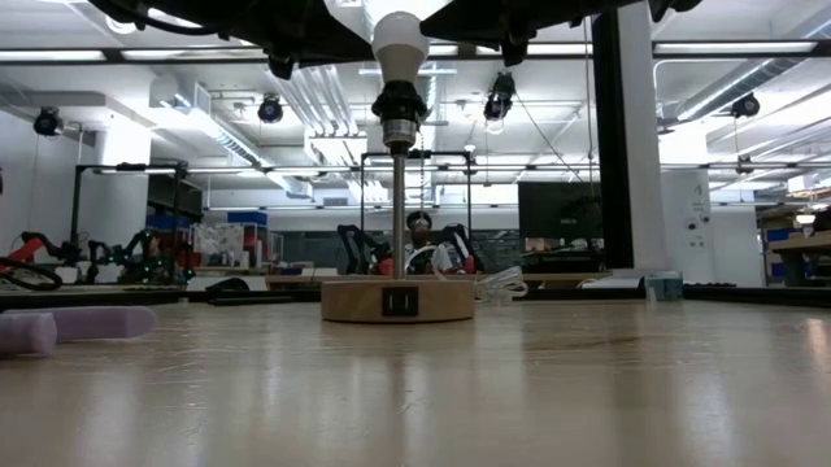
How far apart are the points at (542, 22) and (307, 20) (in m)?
0.210
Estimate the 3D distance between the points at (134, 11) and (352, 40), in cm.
18.3
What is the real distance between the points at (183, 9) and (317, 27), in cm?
11.3
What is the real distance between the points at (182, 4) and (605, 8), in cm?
36.7
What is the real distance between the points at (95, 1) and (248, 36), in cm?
13.2
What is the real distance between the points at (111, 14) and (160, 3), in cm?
7.0
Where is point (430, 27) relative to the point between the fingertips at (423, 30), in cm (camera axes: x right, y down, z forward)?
0.6, 0.1, -0.8
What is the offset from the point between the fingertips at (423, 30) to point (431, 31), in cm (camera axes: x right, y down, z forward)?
0.7, 0.5, -0.8
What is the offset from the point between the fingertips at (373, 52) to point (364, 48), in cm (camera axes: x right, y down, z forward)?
-0.8, 0.0, -1.0
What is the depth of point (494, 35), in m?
0.382
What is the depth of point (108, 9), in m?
0.384
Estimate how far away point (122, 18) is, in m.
0.397
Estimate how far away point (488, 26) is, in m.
0.376
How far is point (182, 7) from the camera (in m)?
0.365
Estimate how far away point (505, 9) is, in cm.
32.9
